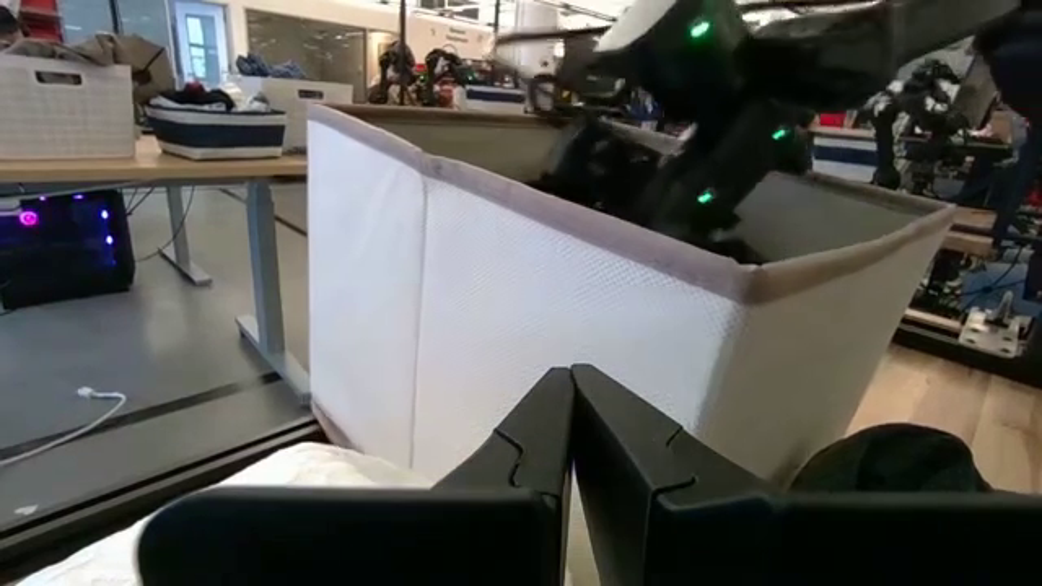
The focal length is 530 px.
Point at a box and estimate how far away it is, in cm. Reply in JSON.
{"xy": [67, 103], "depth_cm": 120.0}
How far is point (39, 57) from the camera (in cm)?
114.5
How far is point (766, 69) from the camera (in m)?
0.300
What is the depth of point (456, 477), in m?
0.062
